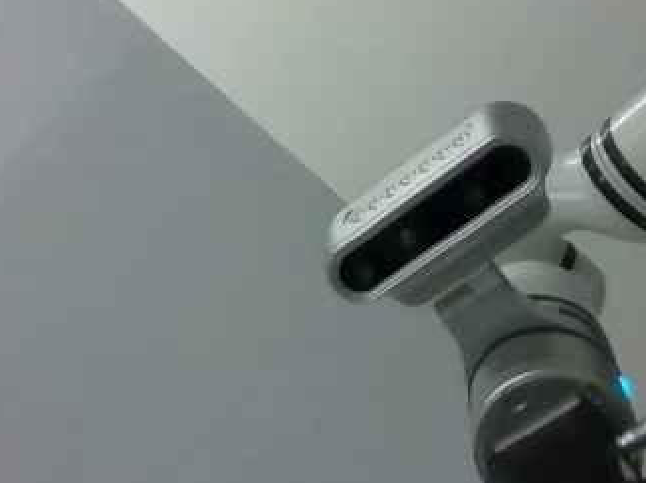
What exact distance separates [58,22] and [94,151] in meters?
0.109

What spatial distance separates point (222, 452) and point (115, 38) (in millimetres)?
334

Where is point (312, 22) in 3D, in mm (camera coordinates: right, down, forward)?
(-26, -512, 2836)

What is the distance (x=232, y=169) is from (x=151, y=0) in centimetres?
209.8

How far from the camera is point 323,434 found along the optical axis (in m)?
0.897

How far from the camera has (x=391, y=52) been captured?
279.9cm

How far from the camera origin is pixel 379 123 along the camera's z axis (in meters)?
2.808

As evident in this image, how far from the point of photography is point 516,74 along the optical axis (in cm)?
276.0

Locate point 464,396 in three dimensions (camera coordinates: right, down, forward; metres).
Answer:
(0.102, 0.113, 0.893)

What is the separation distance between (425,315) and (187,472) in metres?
0.213

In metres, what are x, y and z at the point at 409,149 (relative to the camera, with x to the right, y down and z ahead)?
(0.196, -0.211, 2.800)

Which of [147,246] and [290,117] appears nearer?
[147,246]

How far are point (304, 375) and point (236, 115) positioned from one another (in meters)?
0.206

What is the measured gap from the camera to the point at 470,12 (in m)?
2.772

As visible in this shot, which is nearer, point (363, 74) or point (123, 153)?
point (123, 153)

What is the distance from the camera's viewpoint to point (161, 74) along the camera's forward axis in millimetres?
938

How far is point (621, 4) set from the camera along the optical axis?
2.728 m

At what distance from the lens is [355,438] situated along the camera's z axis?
2.936 ft

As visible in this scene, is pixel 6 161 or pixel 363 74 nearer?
pixel 6 161

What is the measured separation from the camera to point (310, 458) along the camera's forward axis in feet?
2.938

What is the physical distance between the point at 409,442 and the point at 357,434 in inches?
1.47
